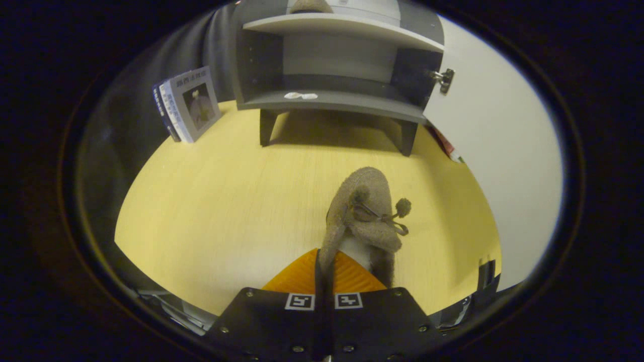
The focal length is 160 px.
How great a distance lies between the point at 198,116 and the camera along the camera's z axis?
1.082ft

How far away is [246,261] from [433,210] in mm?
343

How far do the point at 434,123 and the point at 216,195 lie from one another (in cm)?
42.2

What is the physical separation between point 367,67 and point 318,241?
0.58 m

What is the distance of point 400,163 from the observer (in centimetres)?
34.3

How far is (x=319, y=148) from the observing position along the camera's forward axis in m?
0.35

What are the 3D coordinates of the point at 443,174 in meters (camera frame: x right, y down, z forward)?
(0.294, -0.038, 0.338)

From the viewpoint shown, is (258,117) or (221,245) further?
(258,117)

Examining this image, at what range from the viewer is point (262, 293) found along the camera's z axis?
2.60 inches

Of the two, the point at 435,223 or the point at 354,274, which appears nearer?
the point at 354,274

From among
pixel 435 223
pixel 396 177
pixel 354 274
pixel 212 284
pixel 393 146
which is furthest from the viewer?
pixel 393 146

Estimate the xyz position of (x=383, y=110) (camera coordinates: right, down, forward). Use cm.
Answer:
(9.8, -15.1, 24.2)

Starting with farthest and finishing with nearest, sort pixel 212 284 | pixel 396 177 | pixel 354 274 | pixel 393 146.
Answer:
pixel 393 146
pixel 396 177
pixel 212 284
pixel 354 274

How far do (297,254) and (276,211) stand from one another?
0.09 meters

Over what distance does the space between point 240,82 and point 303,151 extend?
0.21m

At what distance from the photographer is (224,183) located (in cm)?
27.8

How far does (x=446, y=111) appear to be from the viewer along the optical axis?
18.6 centimetres

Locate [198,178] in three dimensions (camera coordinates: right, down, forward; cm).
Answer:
(-27.4, -2.2, 27.9)

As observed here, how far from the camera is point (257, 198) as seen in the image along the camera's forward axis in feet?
0.87

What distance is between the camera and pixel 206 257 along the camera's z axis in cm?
18.9

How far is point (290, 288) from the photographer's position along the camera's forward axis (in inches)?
3.14

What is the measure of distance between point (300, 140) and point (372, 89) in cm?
23.3

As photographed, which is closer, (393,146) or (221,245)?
(221,245)
